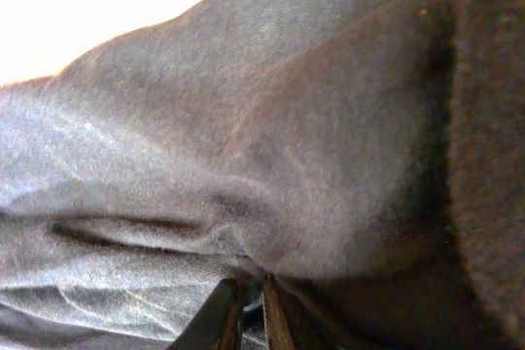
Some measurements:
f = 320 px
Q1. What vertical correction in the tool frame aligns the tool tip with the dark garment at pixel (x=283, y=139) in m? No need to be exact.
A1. Up by 0.05 m

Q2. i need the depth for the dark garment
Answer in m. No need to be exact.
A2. 0.08 m

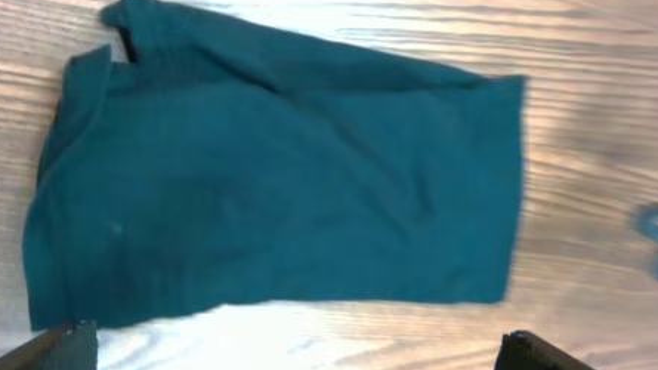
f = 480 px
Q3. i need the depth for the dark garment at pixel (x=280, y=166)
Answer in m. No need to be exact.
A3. 0.32 m

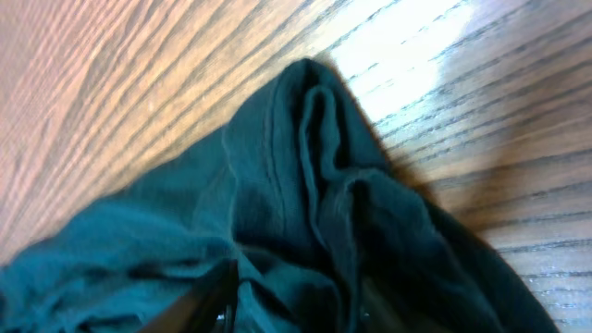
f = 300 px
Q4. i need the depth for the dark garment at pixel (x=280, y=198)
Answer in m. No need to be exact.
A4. 0.10 m

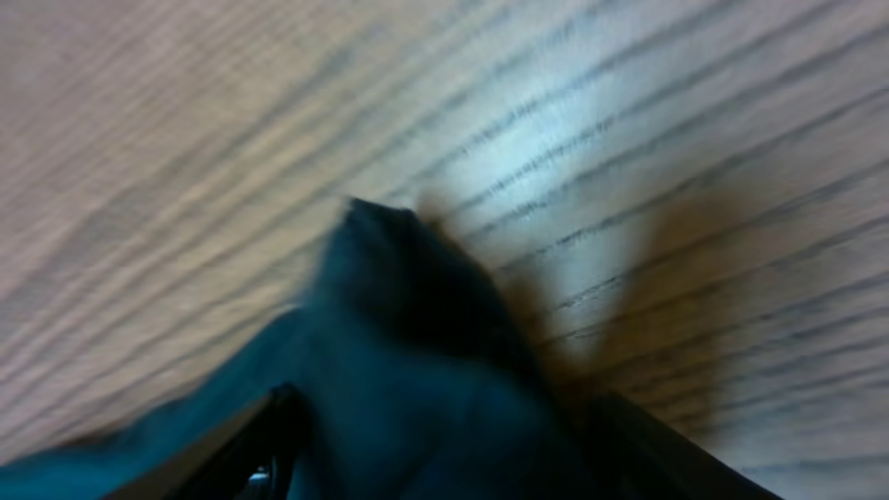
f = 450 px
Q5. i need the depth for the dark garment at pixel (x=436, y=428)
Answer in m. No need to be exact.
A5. 0.09 m

